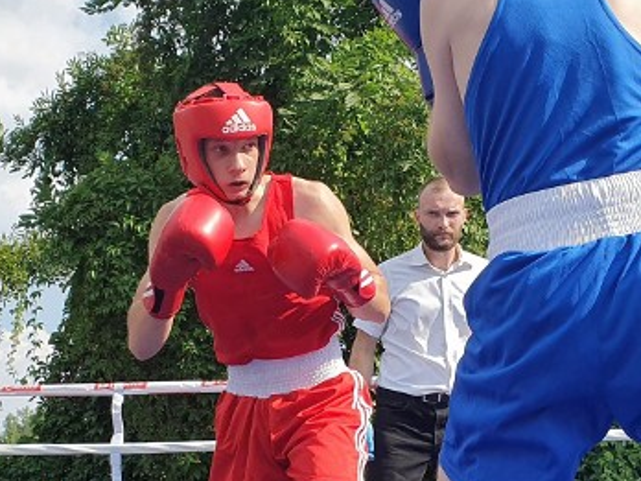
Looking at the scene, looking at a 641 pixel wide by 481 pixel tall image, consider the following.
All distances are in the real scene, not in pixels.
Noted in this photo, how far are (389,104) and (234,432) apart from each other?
7.52 m

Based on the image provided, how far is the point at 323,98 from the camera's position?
981 cm

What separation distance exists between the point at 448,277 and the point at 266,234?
1.20m

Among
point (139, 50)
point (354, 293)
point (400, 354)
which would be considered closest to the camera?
point (354, 293)

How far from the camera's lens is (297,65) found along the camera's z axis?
418 inches

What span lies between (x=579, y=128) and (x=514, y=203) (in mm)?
127

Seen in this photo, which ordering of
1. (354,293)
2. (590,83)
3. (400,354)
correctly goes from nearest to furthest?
(590,83) → (354,293) → (400,354)

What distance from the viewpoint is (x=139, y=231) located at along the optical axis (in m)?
10.3

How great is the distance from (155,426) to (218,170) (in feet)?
25.7

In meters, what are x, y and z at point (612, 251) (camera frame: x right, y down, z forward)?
(0.37, 0.01, 1.52)

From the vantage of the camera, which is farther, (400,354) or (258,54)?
(258,54)

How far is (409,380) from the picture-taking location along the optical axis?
11.5 ft

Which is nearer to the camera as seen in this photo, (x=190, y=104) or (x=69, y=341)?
(x=190, y=104)

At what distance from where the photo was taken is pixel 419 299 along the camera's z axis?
360cm

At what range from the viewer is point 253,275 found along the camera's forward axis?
255 cm

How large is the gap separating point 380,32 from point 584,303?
9.27 m

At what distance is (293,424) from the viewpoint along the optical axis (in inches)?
99.6

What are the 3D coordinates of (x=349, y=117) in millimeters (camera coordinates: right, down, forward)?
(232, -1019, 9775)

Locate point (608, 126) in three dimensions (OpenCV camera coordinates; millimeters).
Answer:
(375, -149, 1578)

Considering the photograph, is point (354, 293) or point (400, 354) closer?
point (354, 293)

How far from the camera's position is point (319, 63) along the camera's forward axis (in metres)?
10.1

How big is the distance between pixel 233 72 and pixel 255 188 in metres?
8.75

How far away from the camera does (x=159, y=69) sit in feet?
38.9
